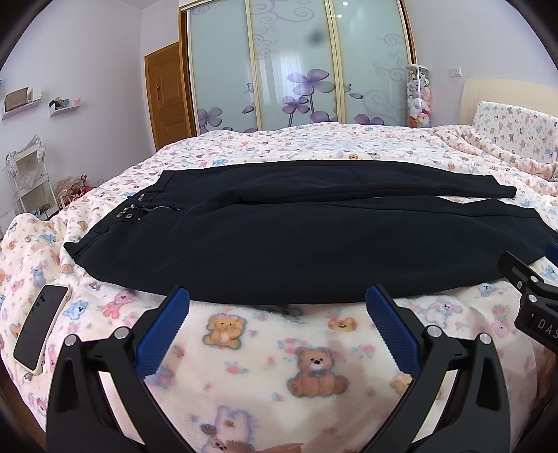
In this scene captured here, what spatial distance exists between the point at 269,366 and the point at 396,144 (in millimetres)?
914

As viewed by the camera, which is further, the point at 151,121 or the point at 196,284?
the point at 151,121

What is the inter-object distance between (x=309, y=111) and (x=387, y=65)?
106.2 cm

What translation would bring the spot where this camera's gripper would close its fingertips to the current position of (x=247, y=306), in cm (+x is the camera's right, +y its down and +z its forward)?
(-2.5, 3.0, 3.5)

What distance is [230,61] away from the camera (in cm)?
174.8

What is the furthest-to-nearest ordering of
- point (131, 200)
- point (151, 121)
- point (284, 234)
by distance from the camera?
point (151, 121), point (131, 200), point (284, 234)

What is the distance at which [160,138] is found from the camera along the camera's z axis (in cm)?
278.4

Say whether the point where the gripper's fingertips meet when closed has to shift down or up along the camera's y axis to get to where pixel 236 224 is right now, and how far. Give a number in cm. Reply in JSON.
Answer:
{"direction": "up", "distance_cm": 3.9}

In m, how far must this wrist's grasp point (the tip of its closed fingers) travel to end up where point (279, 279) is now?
0.058

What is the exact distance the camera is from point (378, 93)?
1.753 metres

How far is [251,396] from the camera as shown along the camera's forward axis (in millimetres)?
96

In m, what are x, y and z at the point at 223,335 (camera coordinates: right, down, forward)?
(-0.039, 0.077, 0.136)

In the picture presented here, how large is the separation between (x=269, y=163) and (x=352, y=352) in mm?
485

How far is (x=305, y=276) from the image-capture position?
0.190 metres

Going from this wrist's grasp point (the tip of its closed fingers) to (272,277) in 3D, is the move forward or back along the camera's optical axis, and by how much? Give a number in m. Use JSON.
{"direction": "forward", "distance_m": 0.059}

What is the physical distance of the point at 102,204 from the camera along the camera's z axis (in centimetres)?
40.1

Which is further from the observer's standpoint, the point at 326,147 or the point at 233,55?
the point at 233,55

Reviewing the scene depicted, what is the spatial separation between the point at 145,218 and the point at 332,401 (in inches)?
14.85

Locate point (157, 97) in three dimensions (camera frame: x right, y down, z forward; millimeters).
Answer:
(-1842, -1993, 2430)

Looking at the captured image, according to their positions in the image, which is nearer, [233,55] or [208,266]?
[208,266]

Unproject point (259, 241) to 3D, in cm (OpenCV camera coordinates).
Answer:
(-2.1, 1.5, 24.0)

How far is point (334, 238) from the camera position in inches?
9.14

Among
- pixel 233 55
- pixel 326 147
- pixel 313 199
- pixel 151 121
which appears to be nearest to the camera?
pixel 313 199

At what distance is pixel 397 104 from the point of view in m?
1.767

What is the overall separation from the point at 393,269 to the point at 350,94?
225.5 centimetres

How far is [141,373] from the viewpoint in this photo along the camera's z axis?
0.166ft

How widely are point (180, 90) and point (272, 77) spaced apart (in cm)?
106.1
